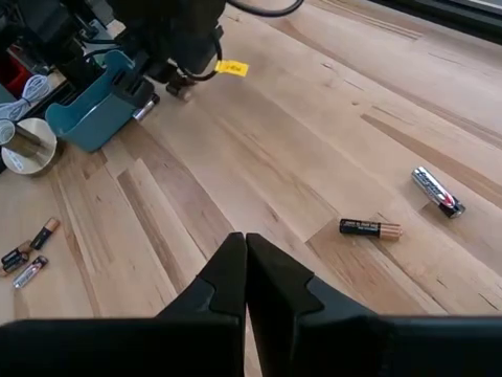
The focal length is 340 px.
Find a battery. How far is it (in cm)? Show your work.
Location: (453, 208)
Edges: (414, 170), (459, 215)
Span in the image = √((459 - 414)² + (215 - 170)²) = 64 px
Physical span ≈ 5.1 cm
Depth = focal length × physical span / span in the image = 340 × 5.1 / 64 = 27.1 cm
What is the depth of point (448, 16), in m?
0.365
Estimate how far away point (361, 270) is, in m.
0.289
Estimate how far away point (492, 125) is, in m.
0.301
